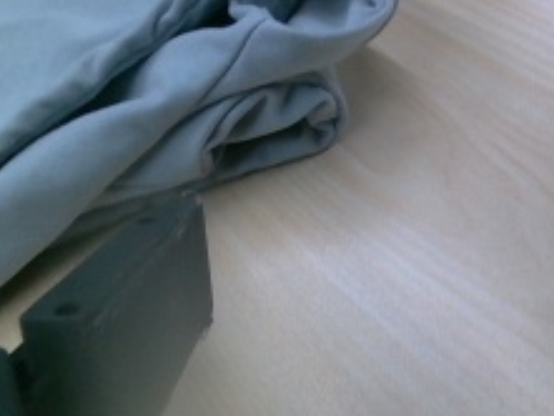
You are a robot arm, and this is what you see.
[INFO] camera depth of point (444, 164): 14.7 cm.
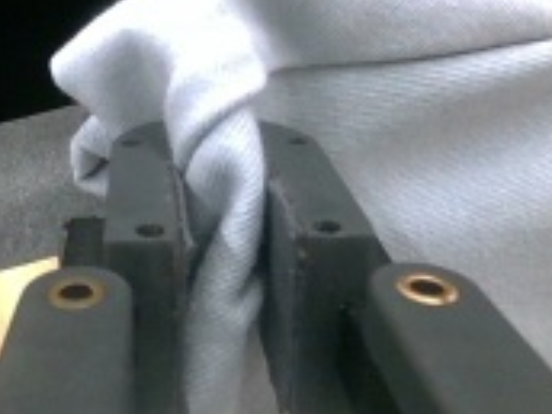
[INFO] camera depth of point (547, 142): 11.5 cm.
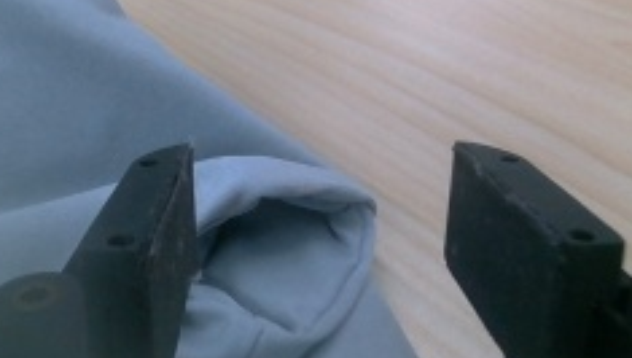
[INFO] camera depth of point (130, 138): 15.1 cm.
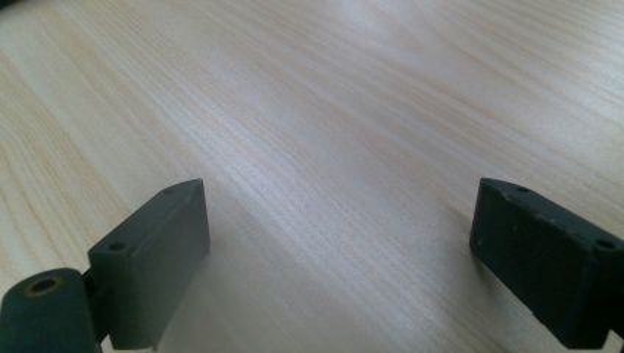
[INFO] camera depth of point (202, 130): 12.2 cm.
